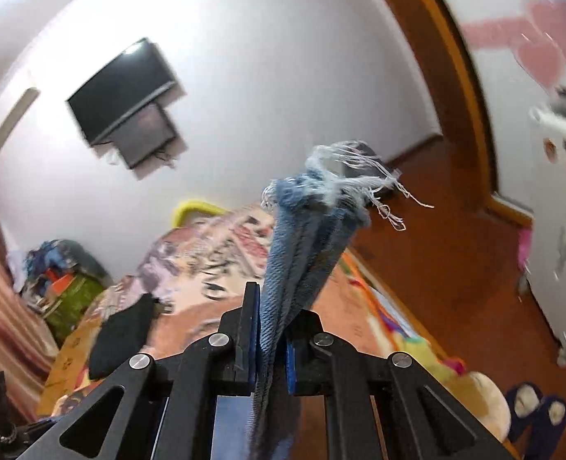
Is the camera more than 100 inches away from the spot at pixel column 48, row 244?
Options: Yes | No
No

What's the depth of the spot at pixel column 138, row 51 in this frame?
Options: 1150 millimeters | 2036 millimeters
1150 millimeters

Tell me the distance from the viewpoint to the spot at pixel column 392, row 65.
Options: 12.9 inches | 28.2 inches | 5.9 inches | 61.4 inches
61.4 inches

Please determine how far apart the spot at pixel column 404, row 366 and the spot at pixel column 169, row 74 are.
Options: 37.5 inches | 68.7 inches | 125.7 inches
68.7 inches

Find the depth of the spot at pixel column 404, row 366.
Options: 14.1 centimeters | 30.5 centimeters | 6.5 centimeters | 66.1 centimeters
6.5 centimeters

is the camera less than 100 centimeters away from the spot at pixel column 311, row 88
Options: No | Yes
No

